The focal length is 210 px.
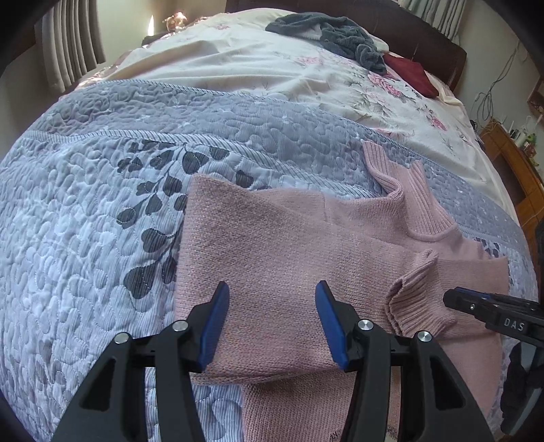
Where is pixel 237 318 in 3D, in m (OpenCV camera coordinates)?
(-0.021, 0.053, 0.118)

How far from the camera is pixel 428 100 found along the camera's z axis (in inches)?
23.45

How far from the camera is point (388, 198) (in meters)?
0.212

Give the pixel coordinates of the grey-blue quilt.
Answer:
(85, 204)

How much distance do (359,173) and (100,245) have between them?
322 millimetres

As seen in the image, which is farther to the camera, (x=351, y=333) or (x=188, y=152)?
(x=188, y=152)

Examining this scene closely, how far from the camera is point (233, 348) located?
10.7 cm

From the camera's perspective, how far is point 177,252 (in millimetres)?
156

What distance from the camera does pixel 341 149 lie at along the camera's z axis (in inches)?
10.79

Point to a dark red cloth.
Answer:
(411, 73)

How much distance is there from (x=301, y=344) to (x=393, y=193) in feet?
0.637

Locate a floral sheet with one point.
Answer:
(289, 68)

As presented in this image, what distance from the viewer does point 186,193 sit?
6.94 inches

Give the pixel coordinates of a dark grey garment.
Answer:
(333, 34)

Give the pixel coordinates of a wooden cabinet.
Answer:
[510, 153]

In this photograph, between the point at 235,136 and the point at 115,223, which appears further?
the point at 235,136

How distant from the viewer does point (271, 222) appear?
162mm

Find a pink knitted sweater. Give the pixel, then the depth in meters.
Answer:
(272, 245), 0.153 meters

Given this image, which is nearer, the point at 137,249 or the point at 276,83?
the point at 137,249

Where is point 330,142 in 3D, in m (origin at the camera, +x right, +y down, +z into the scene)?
(0.084, -0.125, 0.269)

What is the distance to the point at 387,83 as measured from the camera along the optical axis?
1.775ft

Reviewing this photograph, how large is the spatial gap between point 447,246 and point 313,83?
0.403 meters

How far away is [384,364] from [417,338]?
22 mm
